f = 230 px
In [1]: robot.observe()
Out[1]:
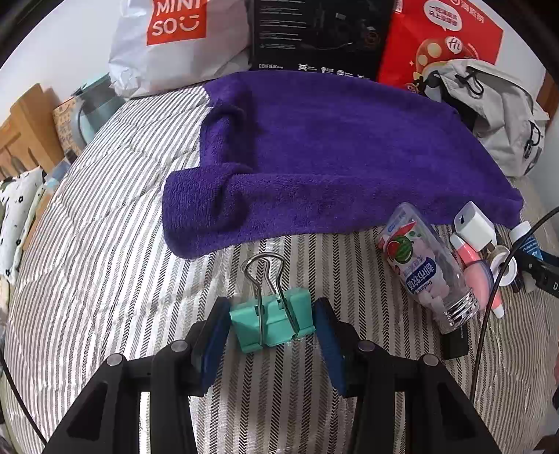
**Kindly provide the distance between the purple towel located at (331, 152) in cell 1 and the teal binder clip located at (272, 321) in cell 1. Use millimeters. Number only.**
153

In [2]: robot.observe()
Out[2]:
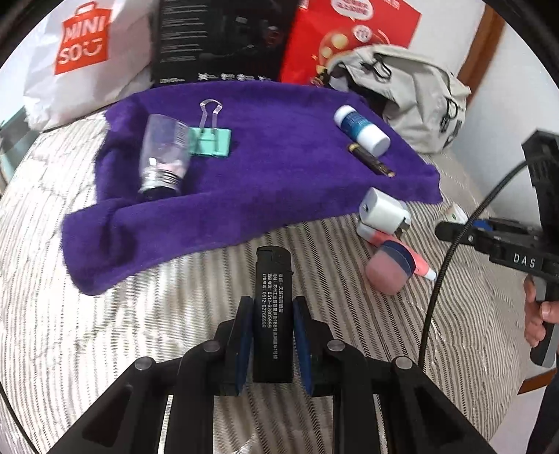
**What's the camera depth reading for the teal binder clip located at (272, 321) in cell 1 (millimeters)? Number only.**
101

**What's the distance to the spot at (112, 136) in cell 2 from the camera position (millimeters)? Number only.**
136

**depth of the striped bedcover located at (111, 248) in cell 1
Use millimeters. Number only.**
136

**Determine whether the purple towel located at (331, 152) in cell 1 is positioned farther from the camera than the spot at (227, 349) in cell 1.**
Yes

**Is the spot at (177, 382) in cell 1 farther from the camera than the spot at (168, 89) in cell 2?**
No

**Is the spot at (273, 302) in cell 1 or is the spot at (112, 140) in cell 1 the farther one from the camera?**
spot at (112, 140) in cell 1

